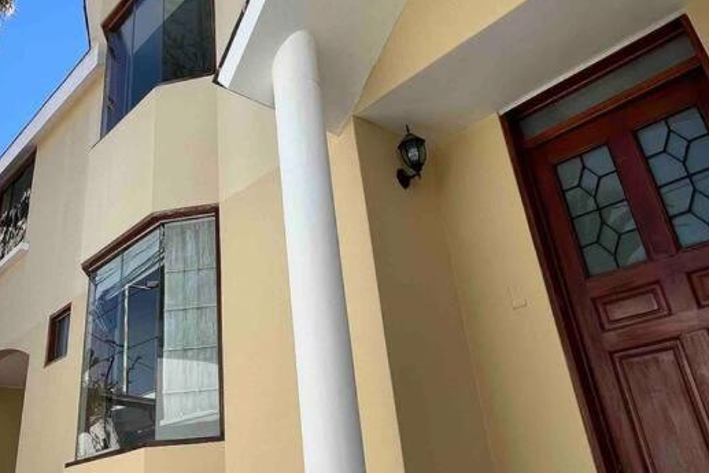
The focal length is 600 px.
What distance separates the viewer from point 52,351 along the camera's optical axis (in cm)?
614

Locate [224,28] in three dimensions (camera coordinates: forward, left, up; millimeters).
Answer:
(4863, 1113, 1778)

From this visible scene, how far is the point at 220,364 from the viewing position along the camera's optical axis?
3921 mm

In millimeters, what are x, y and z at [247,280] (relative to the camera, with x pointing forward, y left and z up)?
(3938, 720, -276)

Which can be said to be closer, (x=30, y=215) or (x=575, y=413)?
(x=575, y=413)

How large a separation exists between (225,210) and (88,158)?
103 inches

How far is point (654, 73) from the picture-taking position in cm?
333

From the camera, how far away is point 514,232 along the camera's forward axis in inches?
142

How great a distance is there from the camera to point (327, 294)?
263 centimetres

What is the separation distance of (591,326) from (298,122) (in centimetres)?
181

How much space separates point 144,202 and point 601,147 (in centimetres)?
308

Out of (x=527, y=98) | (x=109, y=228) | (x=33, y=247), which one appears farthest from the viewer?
(x=33, y=247)

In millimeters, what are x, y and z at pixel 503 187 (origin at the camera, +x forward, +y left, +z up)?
(3676, -828, 306)

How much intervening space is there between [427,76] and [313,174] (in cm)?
98

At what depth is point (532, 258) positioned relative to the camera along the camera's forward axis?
3518 mm

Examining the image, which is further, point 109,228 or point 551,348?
point 109,228

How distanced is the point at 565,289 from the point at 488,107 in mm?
1110

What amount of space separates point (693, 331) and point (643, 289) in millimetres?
267

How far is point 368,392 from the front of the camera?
317 centimetres

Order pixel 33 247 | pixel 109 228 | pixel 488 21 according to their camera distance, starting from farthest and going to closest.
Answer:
pixel 33 247
pixel 109 228
pixel 488 21

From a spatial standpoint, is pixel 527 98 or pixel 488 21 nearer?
pixel 488 21

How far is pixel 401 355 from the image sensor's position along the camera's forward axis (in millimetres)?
3178

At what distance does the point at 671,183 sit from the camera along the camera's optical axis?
10.8 ft
